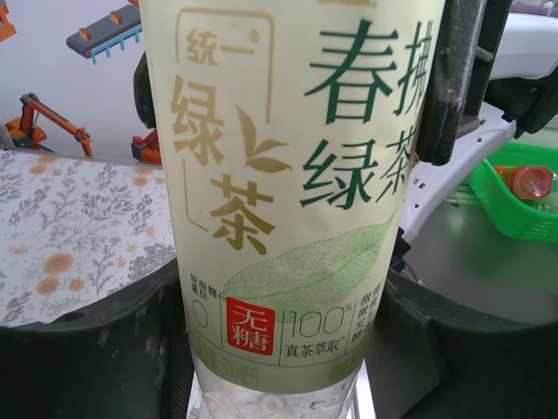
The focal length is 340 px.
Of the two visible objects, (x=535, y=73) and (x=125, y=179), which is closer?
(x=535, y=73)

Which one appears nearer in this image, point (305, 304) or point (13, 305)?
point (305, 304)

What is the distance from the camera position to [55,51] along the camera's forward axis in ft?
2.071

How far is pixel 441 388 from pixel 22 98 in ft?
2.883

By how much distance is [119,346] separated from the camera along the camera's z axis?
66 millimetres

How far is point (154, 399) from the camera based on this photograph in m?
0.086

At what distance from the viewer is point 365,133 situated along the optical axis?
0.194 feet

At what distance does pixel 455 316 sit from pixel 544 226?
2.431ft

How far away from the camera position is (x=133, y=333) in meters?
0.072

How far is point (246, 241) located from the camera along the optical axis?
68 millimetres

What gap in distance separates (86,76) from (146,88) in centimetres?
70.9

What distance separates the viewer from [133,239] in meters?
0.572

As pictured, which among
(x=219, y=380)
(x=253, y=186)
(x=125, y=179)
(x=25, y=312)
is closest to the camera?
(x=253, y=186)

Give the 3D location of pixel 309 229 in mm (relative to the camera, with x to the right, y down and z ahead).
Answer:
(6, 4, 66)

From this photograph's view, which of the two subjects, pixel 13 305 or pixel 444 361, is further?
pixel 13 305

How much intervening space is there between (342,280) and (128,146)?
0.784 meters

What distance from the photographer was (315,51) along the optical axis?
0.167 feet

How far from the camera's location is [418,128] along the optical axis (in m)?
0.069

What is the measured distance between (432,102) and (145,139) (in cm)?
76.5

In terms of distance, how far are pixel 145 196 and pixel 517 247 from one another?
74.3 centimetres

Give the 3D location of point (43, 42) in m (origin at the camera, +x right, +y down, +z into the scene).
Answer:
(-0.427, -0.308, 0.620)

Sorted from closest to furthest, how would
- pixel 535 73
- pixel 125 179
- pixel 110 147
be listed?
pixel 535 73 < pixel 125 179 < pixel 110 147

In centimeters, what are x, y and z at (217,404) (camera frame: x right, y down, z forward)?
(-1.8, 6.0, 10.5)
